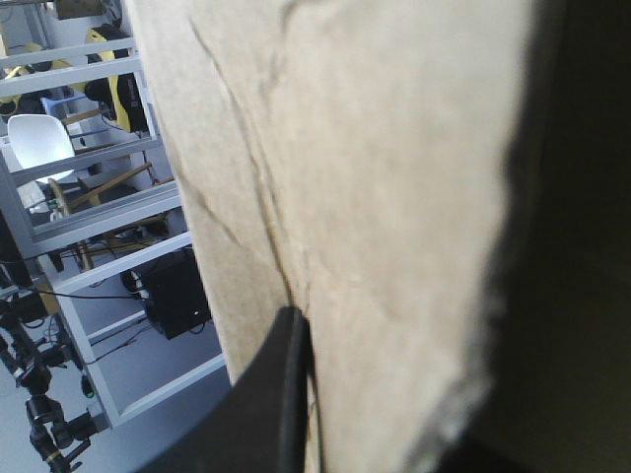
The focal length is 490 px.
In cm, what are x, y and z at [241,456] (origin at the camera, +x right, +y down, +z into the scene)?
(-0.9, 3.1, 6.1)

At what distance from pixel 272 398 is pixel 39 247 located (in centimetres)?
226.0

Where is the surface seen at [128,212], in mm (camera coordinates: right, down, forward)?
(-812, 2, 2181)

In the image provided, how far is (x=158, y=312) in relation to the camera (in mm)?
2316

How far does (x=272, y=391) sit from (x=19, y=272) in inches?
85.42

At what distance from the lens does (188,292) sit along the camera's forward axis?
2372 mm

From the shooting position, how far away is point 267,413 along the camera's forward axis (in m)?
0.073

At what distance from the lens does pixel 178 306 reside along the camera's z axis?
2.357 m

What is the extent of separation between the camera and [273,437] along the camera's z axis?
0.217 ft

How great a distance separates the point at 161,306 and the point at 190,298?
5.57 inches

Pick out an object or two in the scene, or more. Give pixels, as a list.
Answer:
- white chair [36, 143]

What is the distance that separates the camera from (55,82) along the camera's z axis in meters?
1.804

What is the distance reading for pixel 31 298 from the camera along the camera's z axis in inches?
79.11

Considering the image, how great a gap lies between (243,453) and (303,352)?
0.111ft

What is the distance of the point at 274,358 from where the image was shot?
3.55 inches
